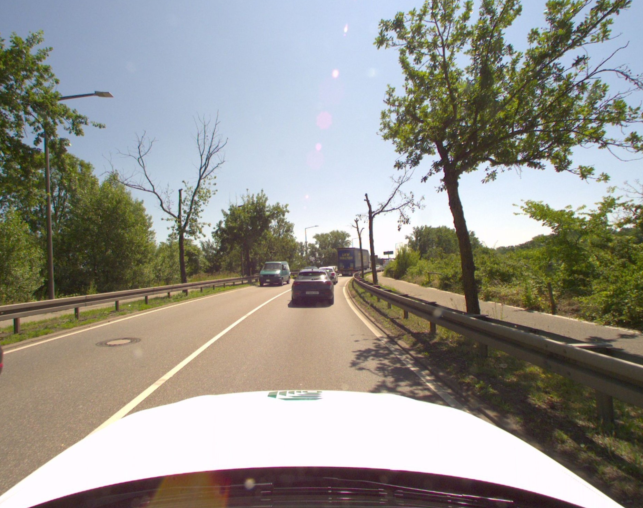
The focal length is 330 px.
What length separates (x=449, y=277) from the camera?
53.3ft

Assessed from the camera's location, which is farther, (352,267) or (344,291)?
(352,267)

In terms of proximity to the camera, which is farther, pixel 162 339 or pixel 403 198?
pixel 403 198

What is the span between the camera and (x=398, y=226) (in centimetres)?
1836

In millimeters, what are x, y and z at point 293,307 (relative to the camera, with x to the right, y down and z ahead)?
(-1172, 2024, 12702)

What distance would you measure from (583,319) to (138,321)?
36.8 feet

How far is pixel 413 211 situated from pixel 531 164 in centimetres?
1069

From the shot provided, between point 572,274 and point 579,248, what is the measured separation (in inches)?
32.3

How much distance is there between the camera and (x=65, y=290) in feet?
56.3

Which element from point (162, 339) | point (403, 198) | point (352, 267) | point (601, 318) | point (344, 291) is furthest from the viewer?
point (352, 267)

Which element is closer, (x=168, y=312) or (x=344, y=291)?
(x=168, y=312)

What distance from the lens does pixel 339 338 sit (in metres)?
7.14

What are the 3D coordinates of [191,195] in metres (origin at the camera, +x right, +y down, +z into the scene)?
(-7.39, -3.21, 18.15)

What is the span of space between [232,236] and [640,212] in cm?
2444

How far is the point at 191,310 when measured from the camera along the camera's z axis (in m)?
11.4

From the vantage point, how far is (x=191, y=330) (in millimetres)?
7905

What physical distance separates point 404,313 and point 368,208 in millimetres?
10251

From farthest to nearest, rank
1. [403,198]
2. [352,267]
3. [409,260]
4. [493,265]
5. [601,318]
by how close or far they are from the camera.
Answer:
[352,267] → [409,260] → [403,198] → [493,265] → [601,318]

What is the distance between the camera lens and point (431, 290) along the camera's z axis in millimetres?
16768

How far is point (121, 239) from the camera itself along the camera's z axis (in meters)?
18.6

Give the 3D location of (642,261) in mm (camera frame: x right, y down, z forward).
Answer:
(5923, 155, 6884)

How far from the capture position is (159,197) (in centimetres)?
1723

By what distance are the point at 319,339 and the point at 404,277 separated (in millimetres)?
20171
